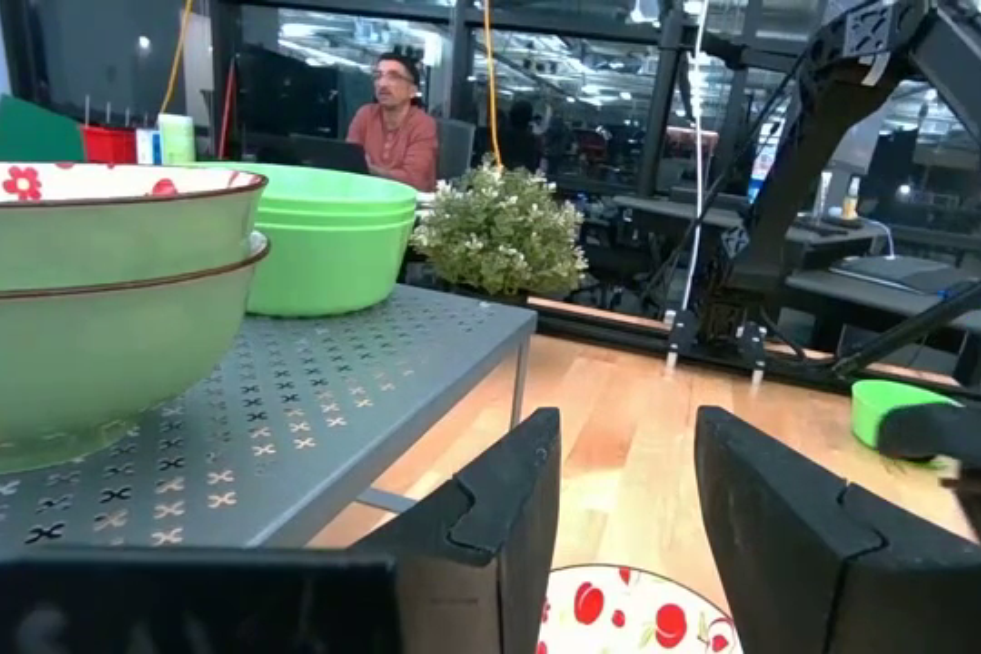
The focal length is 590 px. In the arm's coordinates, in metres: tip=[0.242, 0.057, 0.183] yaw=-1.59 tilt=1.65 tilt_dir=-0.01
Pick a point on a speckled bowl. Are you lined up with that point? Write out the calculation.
Speckled bowl: at (633, 614)
Spot straight below the gripper: (576, 652)
Error right in the picture ≈ 0.041 m
Error up in the picture ≈ 0.115 m
Picture right, in the arm's axes = (cos(yaw), sin(yaw)) = (cos(-1.59), sin(-1.59)) = (-0.019, -1.000)
Picture up, in the arm's axes = (-sin(yaw), cos(yaw)) = (1.000, -0.019)
Move = error right * picture right + error up * picture up = 0.041 * (-0.019, -1.000) + 0.115 * (1.000, -0.019) = (0.114, -0.043) m
Goal = tip + move = (0.242, 0.057) + (0.114, -0.043) = (0.356, 0.014) m
Length of the move = sqrt(0.114^2 + (-0.043)^2) = 0.122 m
Lined up (within 0.02 m)? 0.122 >= 0.02, so no
